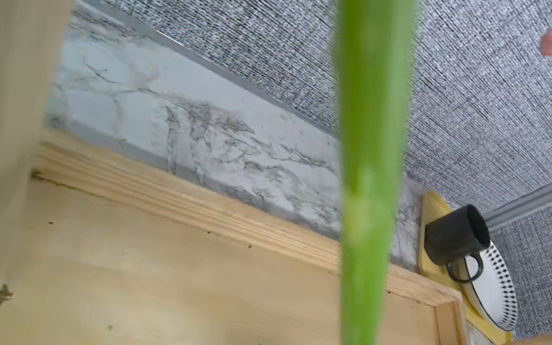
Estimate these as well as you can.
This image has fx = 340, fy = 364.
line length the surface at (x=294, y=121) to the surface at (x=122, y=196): 26.9cm
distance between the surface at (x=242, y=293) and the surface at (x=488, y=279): 55.8cm
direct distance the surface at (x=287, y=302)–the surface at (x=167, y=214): 15.1cm
